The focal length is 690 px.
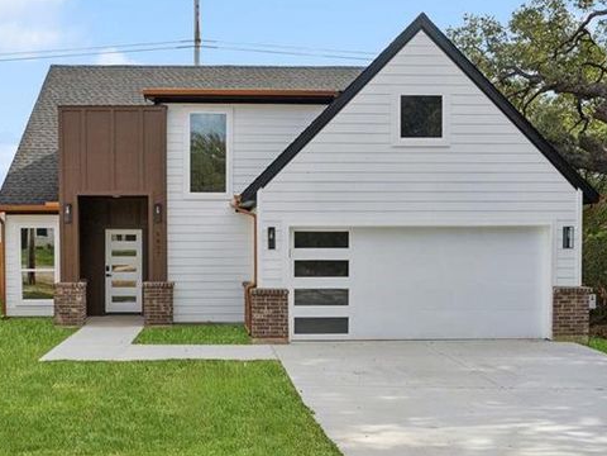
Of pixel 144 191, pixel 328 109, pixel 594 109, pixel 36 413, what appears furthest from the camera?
pixel 594 109

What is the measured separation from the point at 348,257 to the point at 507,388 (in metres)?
4.26

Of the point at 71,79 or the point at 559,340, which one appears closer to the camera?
the point at 559,340

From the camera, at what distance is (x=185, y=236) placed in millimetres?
14309

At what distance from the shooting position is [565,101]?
17.7 meters

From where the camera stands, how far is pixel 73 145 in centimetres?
1380

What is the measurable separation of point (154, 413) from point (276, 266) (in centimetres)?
533

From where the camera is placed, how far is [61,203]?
13809 millimetres

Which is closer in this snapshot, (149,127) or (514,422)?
(514,422)

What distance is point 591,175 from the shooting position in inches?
691

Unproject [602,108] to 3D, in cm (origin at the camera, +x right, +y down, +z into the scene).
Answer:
(624, -251, 1567)

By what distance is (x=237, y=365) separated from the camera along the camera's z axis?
9.60m

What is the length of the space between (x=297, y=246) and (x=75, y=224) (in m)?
4.85

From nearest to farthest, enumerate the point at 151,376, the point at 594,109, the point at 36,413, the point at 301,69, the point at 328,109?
the point at 36,413, the point at 151,376, the point at 328,109, the point at 594,109, the point at 301,69

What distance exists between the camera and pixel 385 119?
12158mm

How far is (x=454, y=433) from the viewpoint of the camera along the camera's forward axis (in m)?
6.59

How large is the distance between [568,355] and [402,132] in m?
4.42

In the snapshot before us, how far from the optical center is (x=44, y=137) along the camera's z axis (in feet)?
56.0

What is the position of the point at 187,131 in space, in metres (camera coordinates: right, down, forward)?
(-2.43, -2.02, 14.37)

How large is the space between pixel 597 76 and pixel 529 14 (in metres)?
2.80

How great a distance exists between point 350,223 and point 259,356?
9.82 ft

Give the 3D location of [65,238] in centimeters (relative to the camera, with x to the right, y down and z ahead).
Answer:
(-493, 22, 1386)

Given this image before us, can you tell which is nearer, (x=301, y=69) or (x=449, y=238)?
(x=449, y=238)
